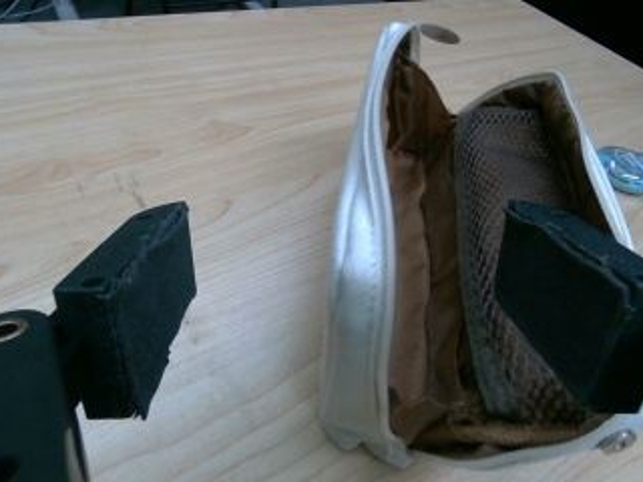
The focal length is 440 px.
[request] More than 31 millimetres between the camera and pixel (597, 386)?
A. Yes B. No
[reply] A.
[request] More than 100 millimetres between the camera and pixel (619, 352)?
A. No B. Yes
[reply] A.
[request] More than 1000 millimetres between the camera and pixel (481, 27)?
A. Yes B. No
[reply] B.
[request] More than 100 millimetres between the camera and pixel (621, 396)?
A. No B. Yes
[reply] A.
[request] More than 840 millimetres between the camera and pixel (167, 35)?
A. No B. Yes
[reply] A.
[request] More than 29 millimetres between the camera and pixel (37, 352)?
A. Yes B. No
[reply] A.
